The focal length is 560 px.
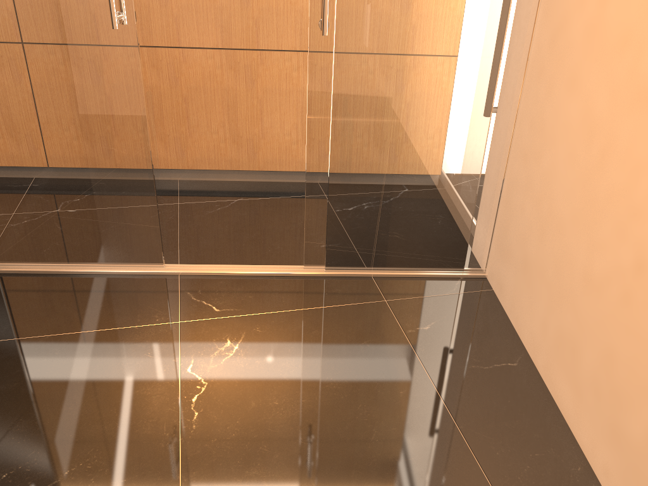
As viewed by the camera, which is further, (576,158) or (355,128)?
(355,128)

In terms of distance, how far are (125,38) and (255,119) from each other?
1.47 meters

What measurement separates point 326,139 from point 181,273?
103 cm

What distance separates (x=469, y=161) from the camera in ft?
8.92

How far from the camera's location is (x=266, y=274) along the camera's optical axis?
2.96m

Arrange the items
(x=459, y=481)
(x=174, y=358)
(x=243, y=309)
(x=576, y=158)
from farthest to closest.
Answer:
(x=243, y=309) > (x=174, y=358) > (x=576, y=158) > (x=459, y=481)

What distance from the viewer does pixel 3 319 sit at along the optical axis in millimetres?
2555

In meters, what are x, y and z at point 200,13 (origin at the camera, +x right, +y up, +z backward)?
(-0.77, 1.43, -3.50)

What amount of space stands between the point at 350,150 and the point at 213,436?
1.41 metres

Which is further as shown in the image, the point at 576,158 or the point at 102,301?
the point at 102,301

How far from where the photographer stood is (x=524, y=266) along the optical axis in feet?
8.31

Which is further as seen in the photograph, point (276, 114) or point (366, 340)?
point (276, 114)

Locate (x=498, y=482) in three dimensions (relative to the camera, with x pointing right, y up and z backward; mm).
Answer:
(584, -800, -1873)

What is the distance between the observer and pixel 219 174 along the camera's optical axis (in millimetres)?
4077

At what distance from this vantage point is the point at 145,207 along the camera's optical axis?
2797 millimetres

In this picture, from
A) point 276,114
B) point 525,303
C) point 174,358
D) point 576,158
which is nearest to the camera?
point 576,158

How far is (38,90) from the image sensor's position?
8.23ft

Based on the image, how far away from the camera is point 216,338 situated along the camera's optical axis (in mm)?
2492

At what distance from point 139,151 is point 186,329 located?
2.86 feet

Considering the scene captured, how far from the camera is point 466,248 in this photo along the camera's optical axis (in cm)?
295

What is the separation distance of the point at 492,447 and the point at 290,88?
2611 mm

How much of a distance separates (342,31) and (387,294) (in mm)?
1272

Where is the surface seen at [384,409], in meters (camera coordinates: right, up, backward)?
(0.23, -0.64, -2.15)
